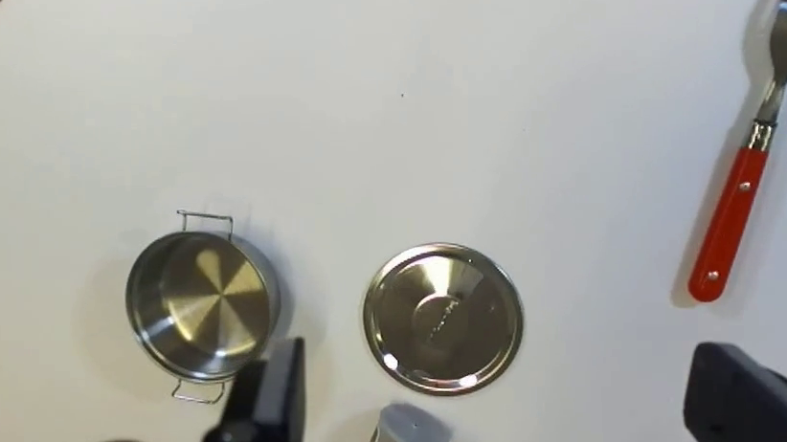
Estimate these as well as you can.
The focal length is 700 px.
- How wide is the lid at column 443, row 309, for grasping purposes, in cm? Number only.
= 10.0
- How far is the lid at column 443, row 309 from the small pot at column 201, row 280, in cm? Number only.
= 16.1
